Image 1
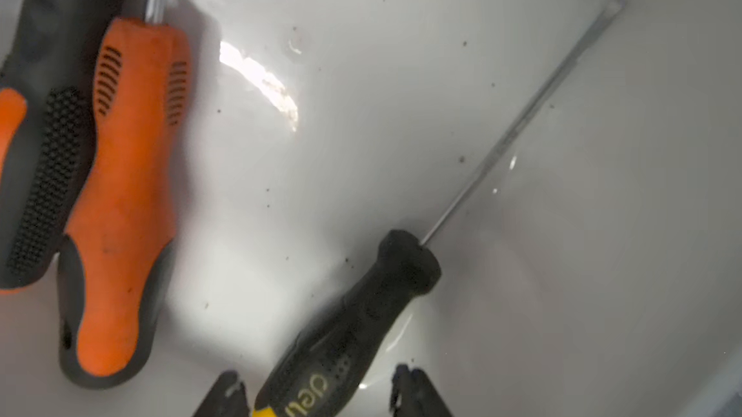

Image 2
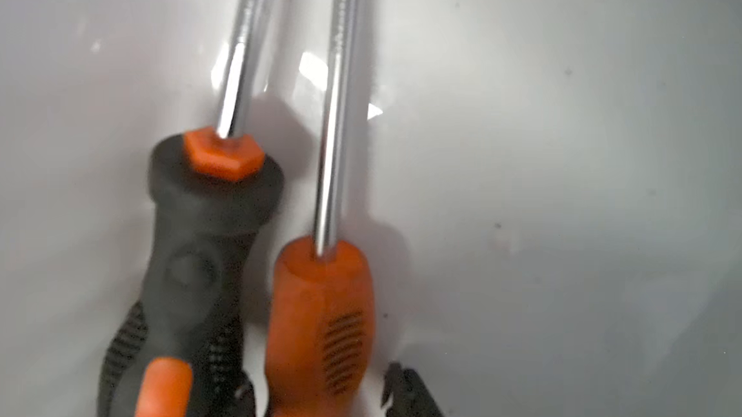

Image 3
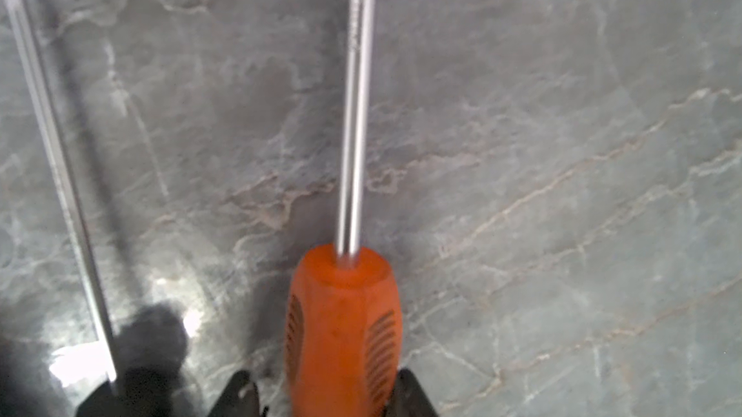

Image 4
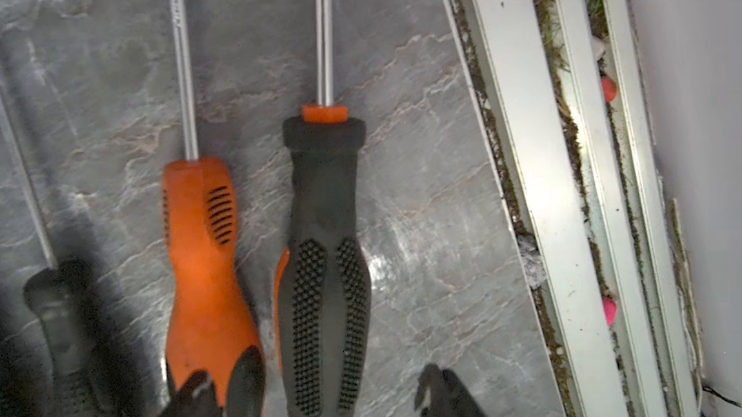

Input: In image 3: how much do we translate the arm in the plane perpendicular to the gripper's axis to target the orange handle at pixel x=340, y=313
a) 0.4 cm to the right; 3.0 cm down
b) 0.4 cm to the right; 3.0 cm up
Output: b
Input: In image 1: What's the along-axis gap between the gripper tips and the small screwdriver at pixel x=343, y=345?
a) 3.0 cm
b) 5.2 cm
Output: a
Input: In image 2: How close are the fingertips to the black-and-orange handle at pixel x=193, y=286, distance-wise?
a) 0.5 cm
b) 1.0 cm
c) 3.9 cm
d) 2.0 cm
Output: c
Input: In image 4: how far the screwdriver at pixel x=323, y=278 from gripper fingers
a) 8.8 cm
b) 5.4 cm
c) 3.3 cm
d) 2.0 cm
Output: c
